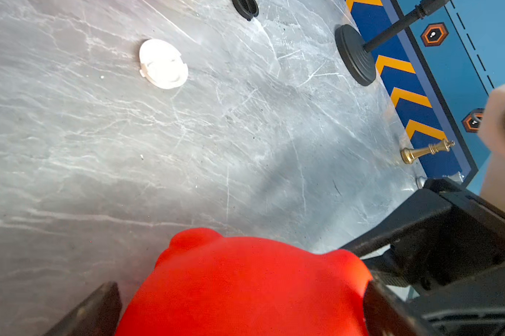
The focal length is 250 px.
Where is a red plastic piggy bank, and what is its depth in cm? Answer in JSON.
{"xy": [242, 307], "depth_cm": 7.5}
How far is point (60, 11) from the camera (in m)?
0.150
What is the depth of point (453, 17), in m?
0.505
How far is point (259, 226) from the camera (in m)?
0.200
